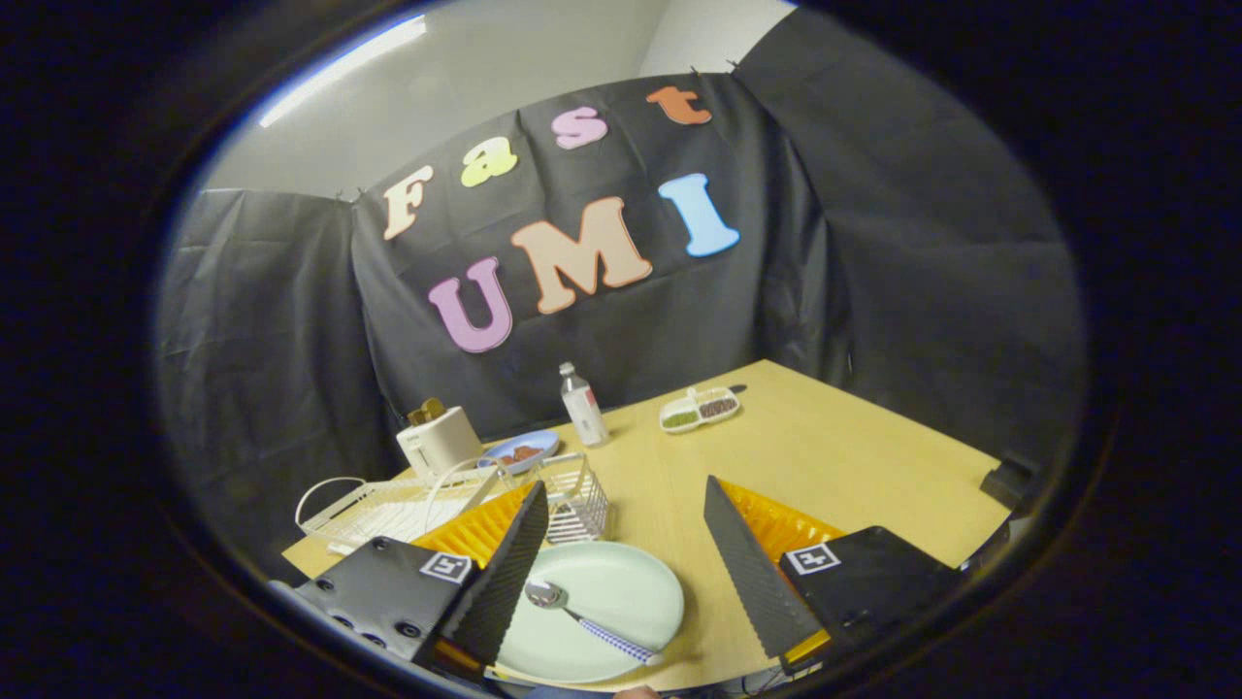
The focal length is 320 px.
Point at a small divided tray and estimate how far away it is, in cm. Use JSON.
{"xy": [713, 404], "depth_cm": 57.5}
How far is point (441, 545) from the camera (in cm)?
7.7
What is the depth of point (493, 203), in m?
0.909
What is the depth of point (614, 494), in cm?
40.8
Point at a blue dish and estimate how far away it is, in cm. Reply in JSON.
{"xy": [540, 440], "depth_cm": 71.6}
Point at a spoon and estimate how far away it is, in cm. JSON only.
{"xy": [545, 590], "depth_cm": 21.5}
